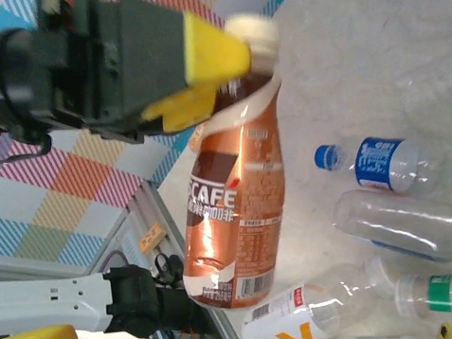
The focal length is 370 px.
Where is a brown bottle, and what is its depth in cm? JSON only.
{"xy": [237, 182], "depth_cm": 19.9}
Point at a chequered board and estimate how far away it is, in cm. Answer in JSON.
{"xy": [49, 208], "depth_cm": 71.8}
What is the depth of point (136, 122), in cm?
19.8
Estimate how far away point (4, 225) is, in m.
0.691
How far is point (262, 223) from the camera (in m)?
0.208
